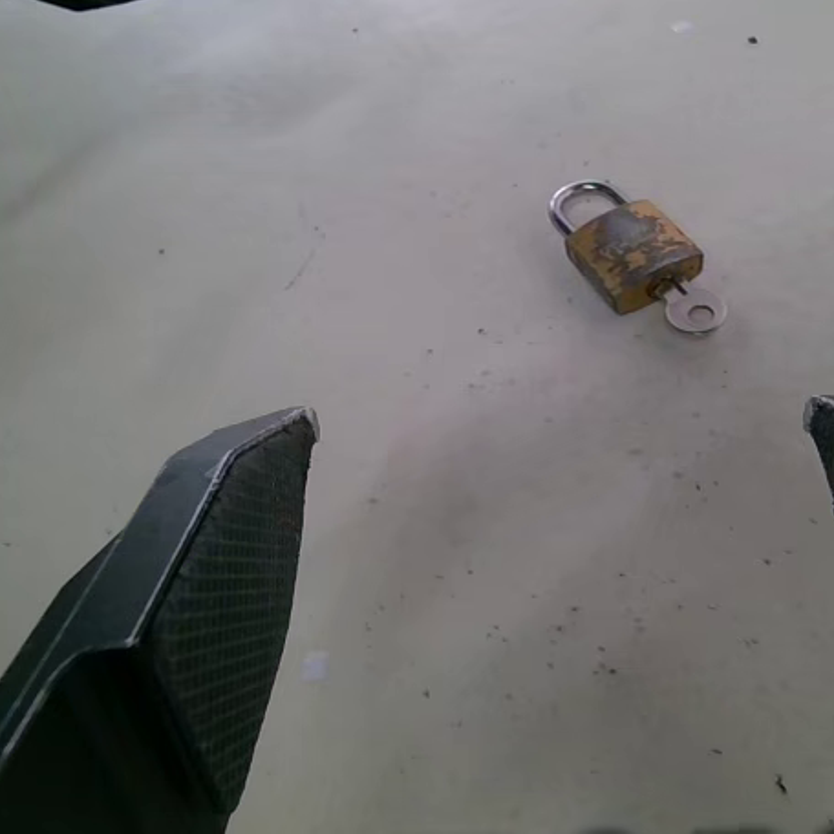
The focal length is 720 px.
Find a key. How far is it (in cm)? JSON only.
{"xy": [690, 306], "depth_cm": 16.0}
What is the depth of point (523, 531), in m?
0.137
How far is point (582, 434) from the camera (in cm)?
14.8
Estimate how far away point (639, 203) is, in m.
0.173
